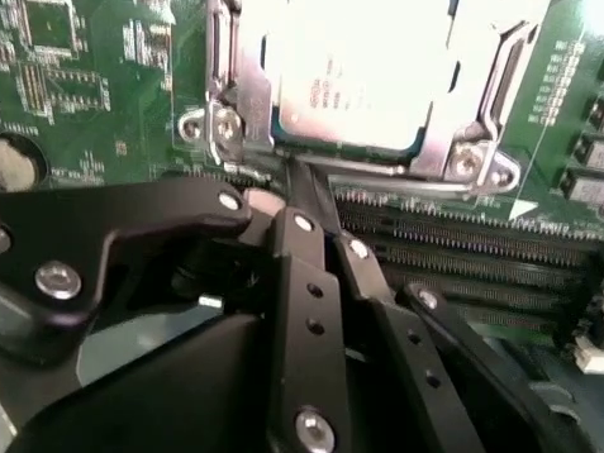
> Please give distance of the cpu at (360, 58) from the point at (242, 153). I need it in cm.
4.5
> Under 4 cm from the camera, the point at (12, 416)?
No
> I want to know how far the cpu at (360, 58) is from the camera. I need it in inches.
5.1
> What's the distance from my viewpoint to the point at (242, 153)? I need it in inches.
6.0
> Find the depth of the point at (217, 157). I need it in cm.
15.5
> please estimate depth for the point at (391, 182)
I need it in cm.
15.3
